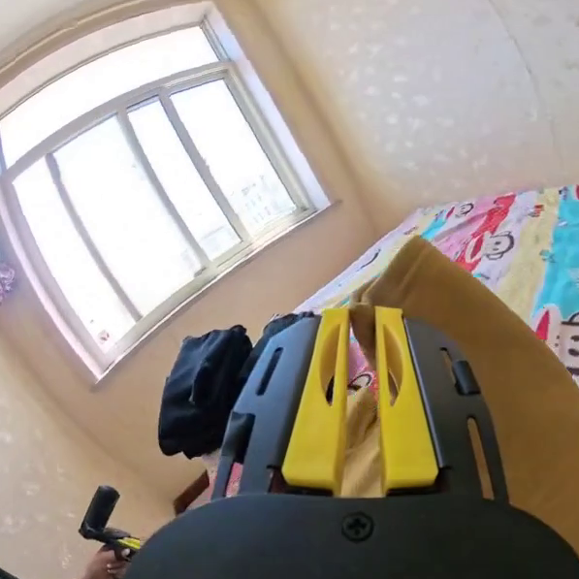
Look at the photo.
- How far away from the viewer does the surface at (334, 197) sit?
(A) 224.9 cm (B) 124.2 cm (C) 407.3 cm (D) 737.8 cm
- (A)
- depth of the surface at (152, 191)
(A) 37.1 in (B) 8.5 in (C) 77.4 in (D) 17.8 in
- (C)
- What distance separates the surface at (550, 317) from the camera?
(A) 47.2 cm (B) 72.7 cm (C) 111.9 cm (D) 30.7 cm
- (A)
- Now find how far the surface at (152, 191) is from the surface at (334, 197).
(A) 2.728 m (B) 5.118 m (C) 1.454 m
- (C)
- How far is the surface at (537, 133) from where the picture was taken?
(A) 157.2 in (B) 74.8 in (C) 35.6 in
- (C)
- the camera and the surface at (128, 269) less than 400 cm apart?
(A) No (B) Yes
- (B)
